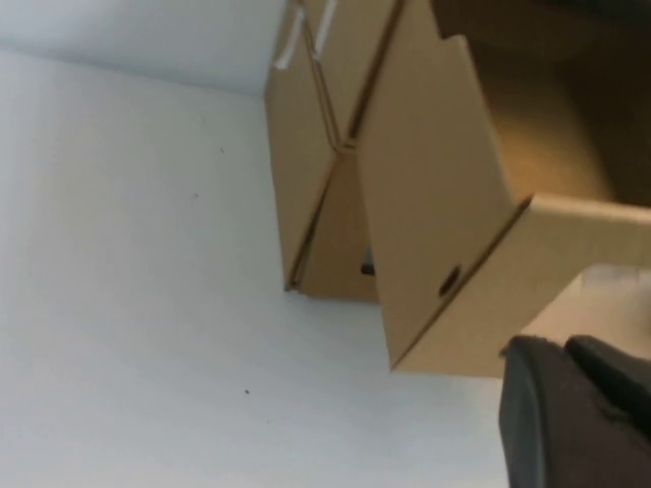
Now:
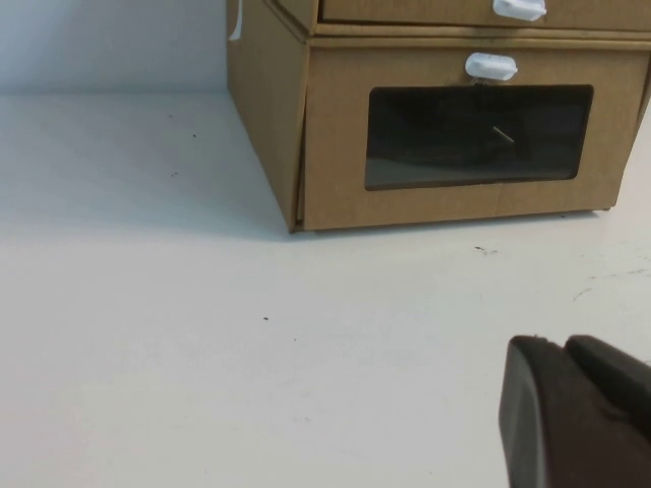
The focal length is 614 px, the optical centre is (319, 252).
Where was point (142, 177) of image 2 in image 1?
[163, 195]
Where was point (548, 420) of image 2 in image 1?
on the gripper
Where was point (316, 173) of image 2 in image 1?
[320, 251]
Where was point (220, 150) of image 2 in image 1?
[240, 174]
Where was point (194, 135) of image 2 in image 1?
[220, 149]
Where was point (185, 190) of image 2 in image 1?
[200, 219]
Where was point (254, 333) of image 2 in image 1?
[230, 404]
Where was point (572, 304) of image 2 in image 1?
hidden
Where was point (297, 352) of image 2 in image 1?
[263, 432]
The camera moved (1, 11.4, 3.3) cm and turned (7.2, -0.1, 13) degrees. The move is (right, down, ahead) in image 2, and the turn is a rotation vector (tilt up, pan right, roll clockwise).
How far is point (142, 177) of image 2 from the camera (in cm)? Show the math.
Same point in image 1: (163, 195)
Lens distortion: small
Without the rotation = (163, 195) rotated by (-7.2, 0.1, -13) degrees = (164, 308)
Disparity in y = 308 - 177 = 131 px
Pixels from centre = 308 - 252 = 56 px
Depth = (focal length · move down - pixels from centre · move ahead) / disparity = (614 · 11.4 - 56 · 3.3) / 131 = (6999.6 - 184.8) / 131 = 6814.8 / 131 = 52.0 cm
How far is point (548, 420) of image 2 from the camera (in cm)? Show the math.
Same point in image 1: it moves with the camera, so can't triangulate
Estimated depth ≈ 8.7 cm
